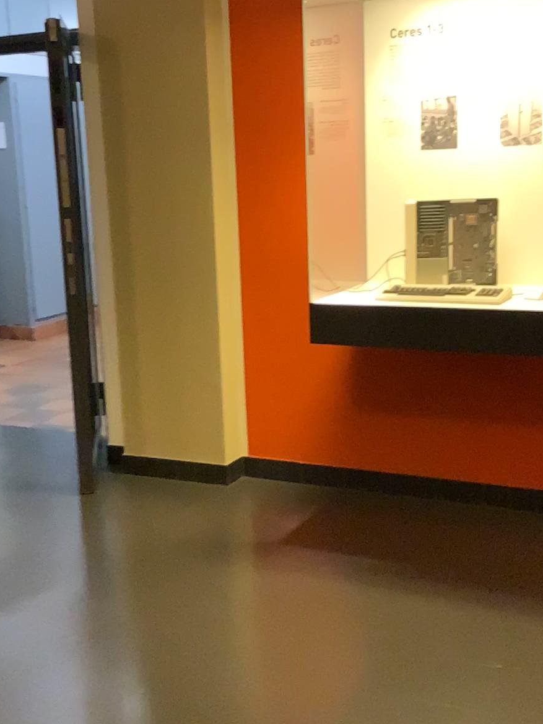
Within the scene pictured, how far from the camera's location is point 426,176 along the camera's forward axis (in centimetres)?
381

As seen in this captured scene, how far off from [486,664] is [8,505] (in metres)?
2.20

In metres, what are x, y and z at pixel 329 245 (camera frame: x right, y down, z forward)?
(0.24, -0.48, 4.12)

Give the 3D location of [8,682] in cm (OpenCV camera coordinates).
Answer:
(-72, 88, 274)

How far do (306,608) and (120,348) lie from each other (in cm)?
179

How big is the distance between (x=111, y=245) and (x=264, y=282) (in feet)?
2.37

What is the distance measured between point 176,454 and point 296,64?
1.77 m

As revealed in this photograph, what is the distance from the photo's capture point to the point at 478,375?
393 cm

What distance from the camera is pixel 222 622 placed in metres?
3.07

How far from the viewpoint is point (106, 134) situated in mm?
4287

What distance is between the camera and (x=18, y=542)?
375cm

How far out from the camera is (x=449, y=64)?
12.1ft

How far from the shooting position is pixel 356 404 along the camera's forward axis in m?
4.18

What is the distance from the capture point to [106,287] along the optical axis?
4.45 meters

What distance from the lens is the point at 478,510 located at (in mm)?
3894

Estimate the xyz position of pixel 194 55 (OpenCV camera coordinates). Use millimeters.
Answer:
(-313, -1252, 4003)
